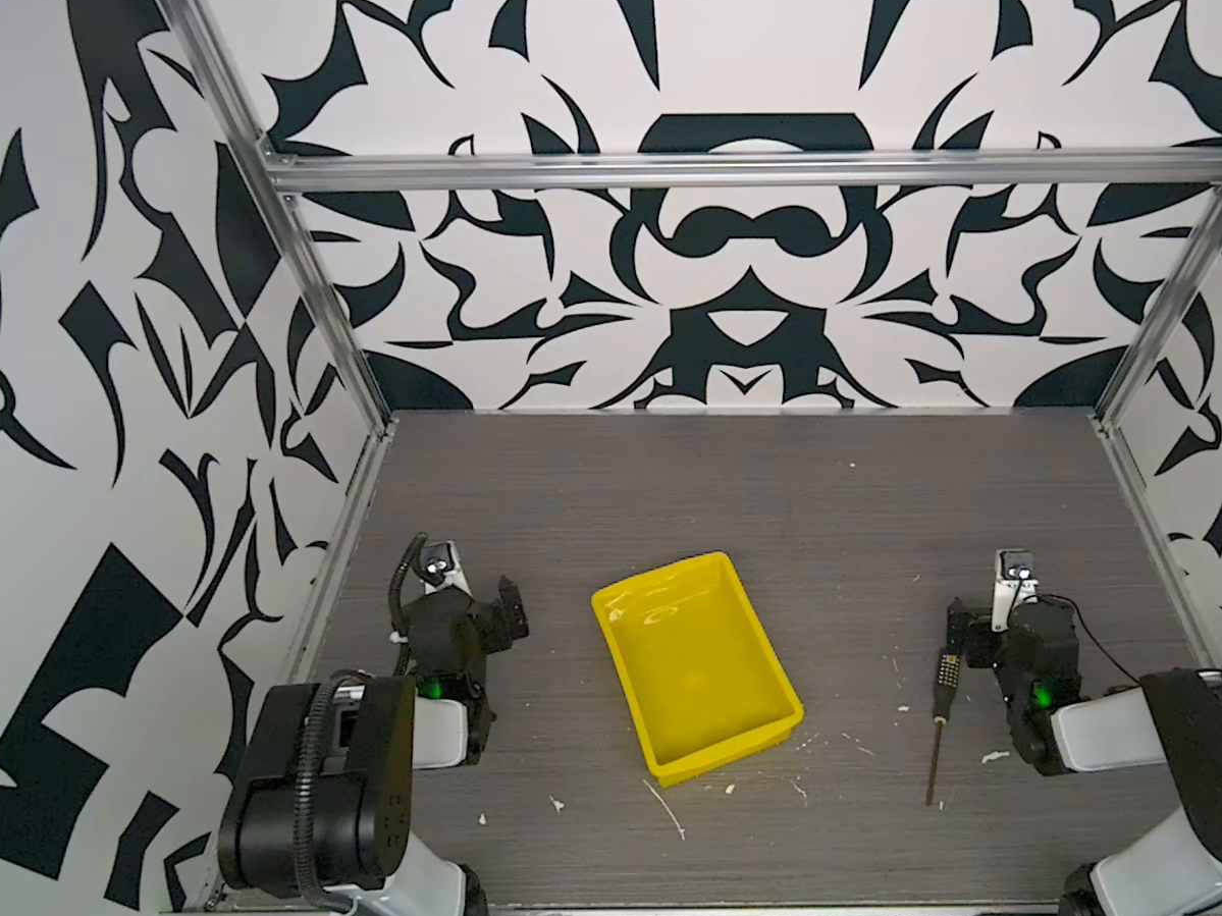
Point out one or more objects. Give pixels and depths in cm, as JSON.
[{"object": "yellow plastic bin", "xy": [701, 682], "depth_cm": 95.5}, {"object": "aluminium frame crossbar", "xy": [268, 170], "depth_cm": 93.5}]
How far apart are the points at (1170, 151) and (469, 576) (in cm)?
98.5
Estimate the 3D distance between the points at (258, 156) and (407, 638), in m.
0.63
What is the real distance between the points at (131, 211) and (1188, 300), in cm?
128.2
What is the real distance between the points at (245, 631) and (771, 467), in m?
0.75
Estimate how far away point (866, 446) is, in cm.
126.8
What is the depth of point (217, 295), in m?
0.89
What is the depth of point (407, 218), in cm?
102.1
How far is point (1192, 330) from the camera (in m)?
1.09
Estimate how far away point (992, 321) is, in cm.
115.6
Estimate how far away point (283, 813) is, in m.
0.45
